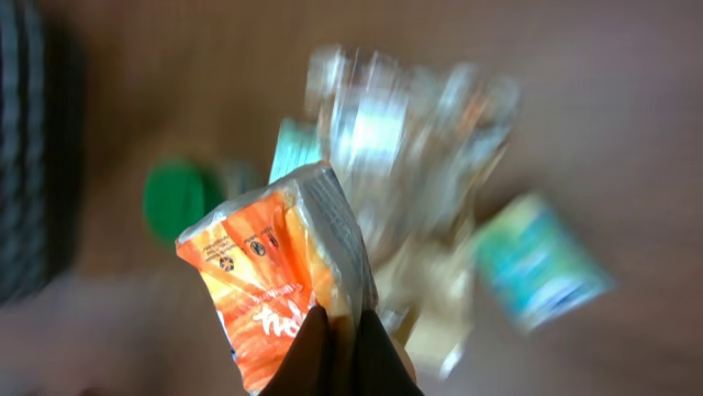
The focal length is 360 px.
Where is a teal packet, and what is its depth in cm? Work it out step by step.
Position in the image: (538, 270)
Opposite edges: (494, 218), (570, 309)
Apparent size = sqrt((570 - 494)^2 + (309 - 218)^2) = 119 px
Physical size: about 7.5 cm
Depth = focal length * physical size / apparent size = 360 * 7.5 / 119 = 22.7 cm
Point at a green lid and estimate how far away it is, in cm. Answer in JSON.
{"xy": [183, 194], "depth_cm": 26.9}
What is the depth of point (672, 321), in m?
0.229
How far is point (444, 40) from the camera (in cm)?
26.9
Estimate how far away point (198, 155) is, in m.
0.371
